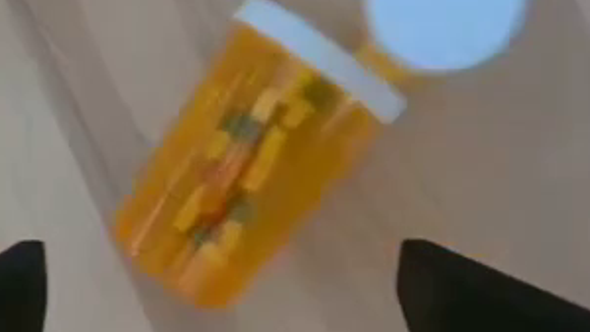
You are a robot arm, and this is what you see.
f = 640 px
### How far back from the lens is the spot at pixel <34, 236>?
17.7 cm

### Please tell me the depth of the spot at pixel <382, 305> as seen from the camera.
17.7 cm

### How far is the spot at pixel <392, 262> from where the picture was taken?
17.7 cm

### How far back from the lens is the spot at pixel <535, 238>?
17.6 cm

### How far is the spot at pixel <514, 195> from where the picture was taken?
17.6 cm

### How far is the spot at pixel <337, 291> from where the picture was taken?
17.7 cm

